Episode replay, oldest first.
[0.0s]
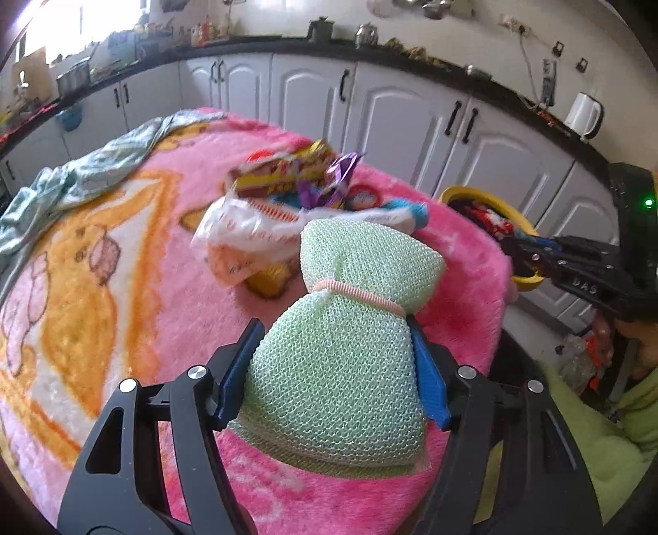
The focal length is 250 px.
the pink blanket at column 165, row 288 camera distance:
198 mm
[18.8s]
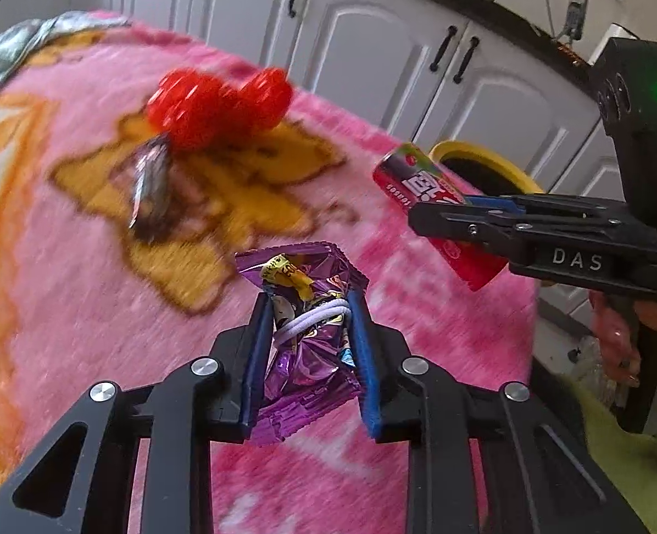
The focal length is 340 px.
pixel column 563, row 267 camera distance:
104 mm
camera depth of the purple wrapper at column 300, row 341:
102 mm
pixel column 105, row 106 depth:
229 mm
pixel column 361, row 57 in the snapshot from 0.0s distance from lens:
634 mm
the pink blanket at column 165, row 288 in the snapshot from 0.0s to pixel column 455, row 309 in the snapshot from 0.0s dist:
275 mm
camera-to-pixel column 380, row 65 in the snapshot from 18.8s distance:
718 mm
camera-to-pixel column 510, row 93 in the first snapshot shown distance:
740 mm
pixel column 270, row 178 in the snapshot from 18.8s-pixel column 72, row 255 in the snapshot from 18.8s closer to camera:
pixel column 72, row 255 in the snapshot from 18.8s
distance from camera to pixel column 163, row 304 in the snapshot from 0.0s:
187 mm
